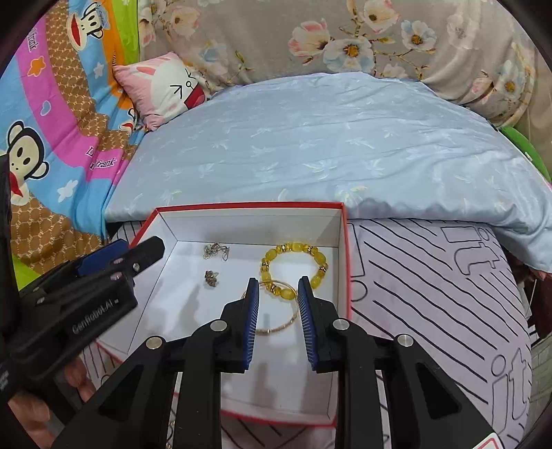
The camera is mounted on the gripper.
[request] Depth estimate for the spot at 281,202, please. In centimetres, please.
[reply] 21.3 centimetres
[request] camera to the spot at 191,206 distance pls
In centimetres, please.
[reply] 23.6 centimetres
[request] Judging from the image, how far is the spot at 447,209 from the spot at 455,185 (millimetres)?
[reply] 64 millimetres
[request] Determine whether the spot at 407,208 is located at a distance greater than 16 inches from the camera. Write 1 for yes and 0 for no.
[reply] 0
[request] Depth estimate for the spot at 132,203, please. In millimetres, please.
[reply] 318 millimetres
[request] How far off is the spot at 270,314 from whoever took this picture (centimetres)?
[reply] 19.9 centimetres
